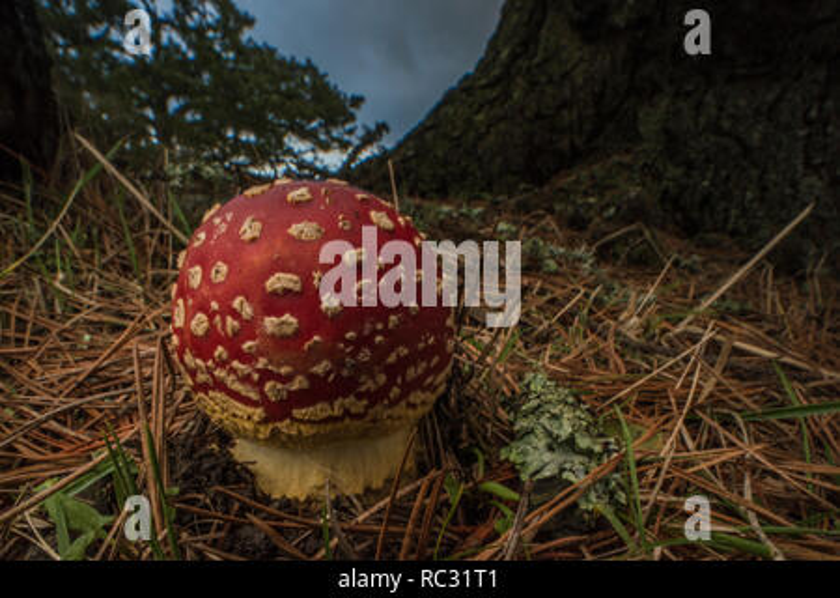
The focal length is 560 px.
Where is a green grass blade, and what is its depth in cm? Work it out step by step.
Location: (633, 479)
Edges: (616, 406), (646, 552)
Size in pixels = sqrt((646 - 616)**2 + (552 - 406)**2) = 149 px
Real size ~ 3.5 cm
Distance from the camera = focal length * real size / size in pixels = 560 * 3.5 / 149 = 13.2 cm
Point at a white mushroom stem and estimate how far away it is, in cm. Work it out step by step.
Location: (323, 464)
Edges: (238, 460), (409, 458)
Size in pixels = sqrt((409 - 238)**2 + (460 - 458)**2) = 171 px
Real size ~ 4.9 cm
Distance from the camera = focal length * real size / size in pixels = 560 * 4.9 / 171 = 16.0 cm
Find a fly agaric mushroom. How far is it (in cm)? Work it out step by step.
Location: (303, 341)
Edges: (247, 191), (363, 490)
Size in pixels = sqrt((363 - 247)**2 + (490 - 191)**2) = 321 px
Real size ~ 8.2 cm
Distance from the camera = focal length * real size / size in pixels = 560 * 8.2 / 321 = 14.3 cm
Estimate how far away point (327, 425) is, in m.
0.15
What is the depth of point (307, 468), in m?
0.16
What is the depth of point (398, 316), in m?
0.14
